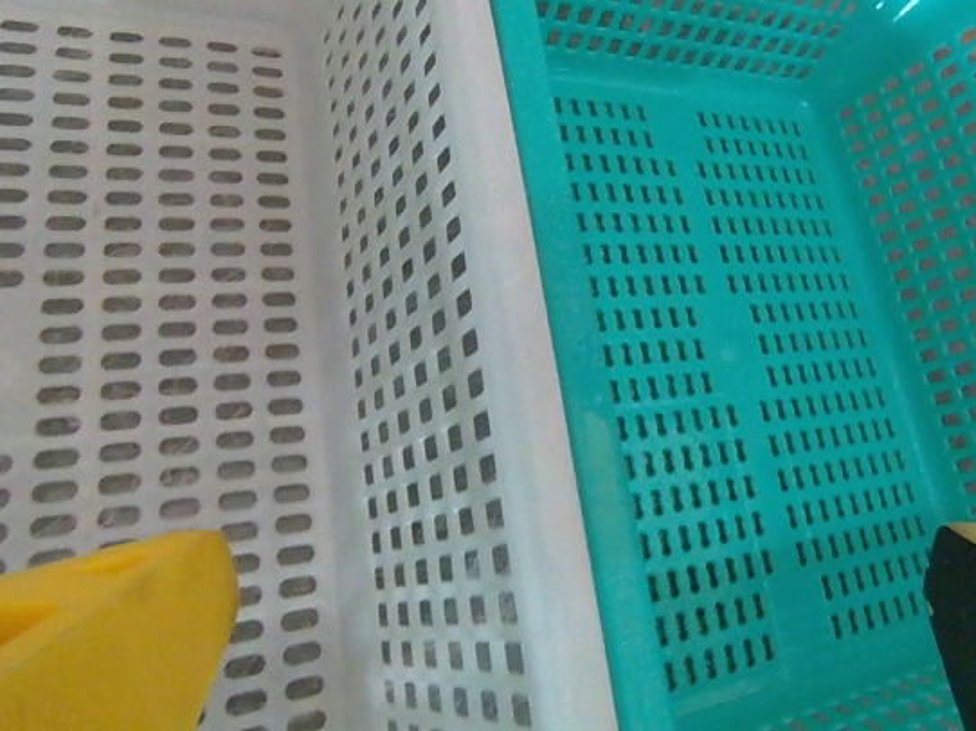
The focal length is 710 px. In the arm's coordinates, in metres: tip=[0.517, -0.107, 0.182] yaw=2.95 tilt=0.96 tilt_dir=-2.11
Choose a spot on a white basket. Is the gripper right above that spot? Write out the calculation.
White basket: at (274, 330)
Going straight down, the gripper lands at: (378, 596)
Offset right in the image ≈ -0.041 m
Offset up in the image ≈ 0.086 m
Image right, in the arm's axes = (cos(yaw), sin(yaw)) = (cos(2.95), sin(2.95)) = (-0.982, 0.190)
Image up, in the arm's axes = (-sin(yaw), cos(yaw)) = (-0.190, -0.982)
Move = offset right × image right + offset up × image up = -0.041 × (-0.982, 0.190) + 0.086 × (-0.190, -0.982) = (0.024, -0.092) m
Target = tip + move = (0.517, -0.107) + (0.024, -0.092) = (0.541, -0.199) m
Length of the move = √(0.024² + (-0.092)²) = 0.095 m
Lined up (within 0.02 m)? 0.095 ≥ 0.02, so no
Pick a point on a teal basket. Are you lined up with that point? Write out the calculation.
Teal basket: at (847, 290)
Going straight down, the gripper lands at: (378, 596)
Offset right in the image ≈ 0.225 m
Offset up in the image ≈ 0.149 m
Image right, in the arm's axes = (cos(yaw), sin(yaw)) = (cos(2.95), sin(2.95)) = (-0.982, 0.190)
Image up, in the arm's axes = (-sin(yaw), cos(yaw)) = (-0.190, -0.982)
Move = offset right × image right + offset up × image up = 0.225 × (-0.982, 0.190) + 0.149 × (-0.190, -0.982) = (-0.249, -0.104) m
Target = tip + move = (0.517, -0.107) + (-0.249, -0.104) = (0.268, -0.211) m
Length of the move = √((-0.249)² + (-0.104)²) = 0.270 m
Lined up (within 0.02 m)? 0.270 ≥ 0.02, so no
